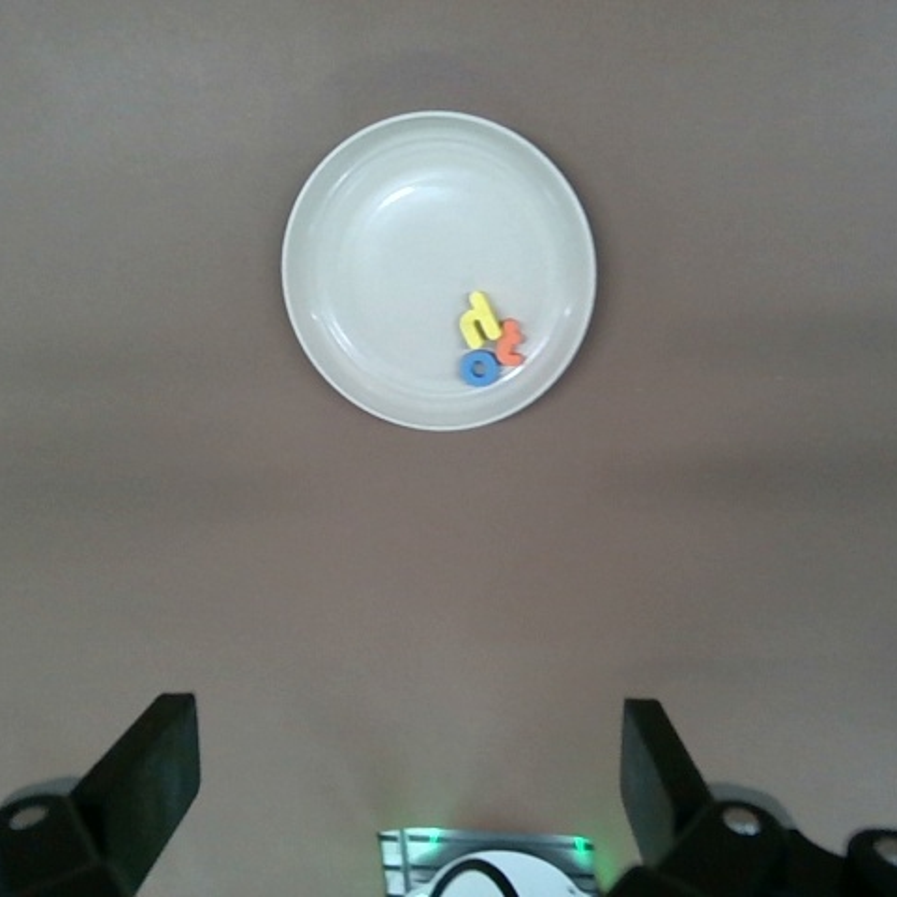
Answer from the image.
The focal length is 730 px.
- forward gripper travel left to the plate at [432, 210]: 0.317 m
